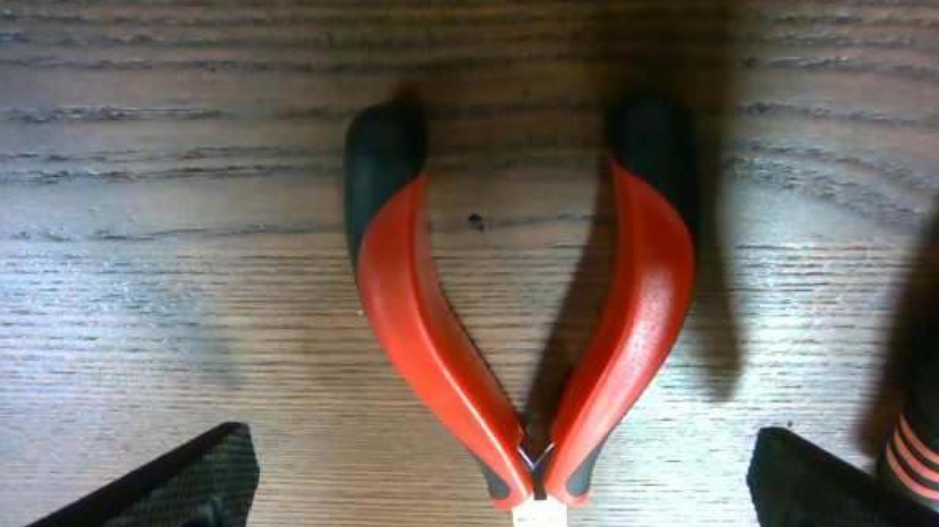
Gripper needs to face the pliers seen at (650, 124). What's the shift across and up/down? Report lengths in millimeters.
Answer: 18 mm to the right / 61 mm up
How far back from the lens is the pliers seen at (650, 124)? Report lengths in millimeters.
Answer: 63 mm
